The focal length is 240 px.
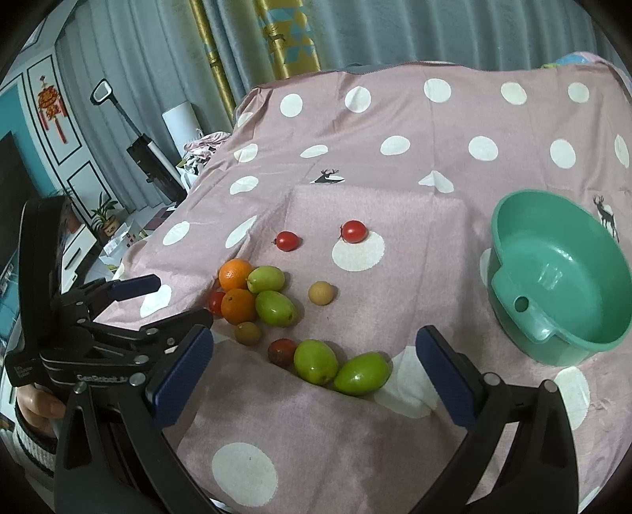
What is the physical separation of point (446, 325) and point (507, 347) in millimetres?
80

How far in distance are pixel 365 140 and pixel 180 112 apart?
98.0cm

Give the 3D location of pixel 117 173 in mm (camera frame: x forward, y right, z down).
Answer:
(1518, -1806, -762)

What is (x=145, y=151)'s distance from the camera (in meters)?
1.026

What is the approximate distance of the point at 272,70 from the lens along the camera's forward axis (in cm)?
85.2

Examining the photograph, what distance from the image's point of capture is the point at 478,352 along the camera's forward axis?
0.564 ft

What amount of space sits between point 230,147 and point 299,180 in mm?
316

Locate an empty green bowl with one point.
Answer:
(560, 272)

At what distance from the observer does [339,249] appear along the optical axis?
1.047ft

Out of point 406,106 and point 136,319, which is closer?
point 136,319

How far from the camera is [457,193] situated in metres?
0.329

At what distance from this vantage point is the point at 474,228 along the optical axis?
25.9cm

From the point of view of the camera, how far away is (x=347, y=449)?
0.138 metres

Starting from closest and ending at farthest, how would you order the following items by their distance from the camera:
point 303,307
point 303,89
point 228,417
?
point 228,417, point 303,307, point 303,89

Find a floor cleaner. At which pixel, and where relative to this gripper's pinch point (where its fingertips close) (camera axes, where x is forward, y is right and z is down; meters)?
[150, 157], offset (0.944, -0.975, -0.619)

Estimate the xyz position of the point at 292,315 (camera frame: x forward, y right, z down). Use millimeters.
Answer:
(240, -25, 58)

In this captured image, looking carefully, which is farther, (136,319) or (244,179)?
(244,179)

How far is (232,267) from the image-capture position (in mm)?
283

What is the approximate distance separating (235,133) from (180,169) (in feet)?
0.938
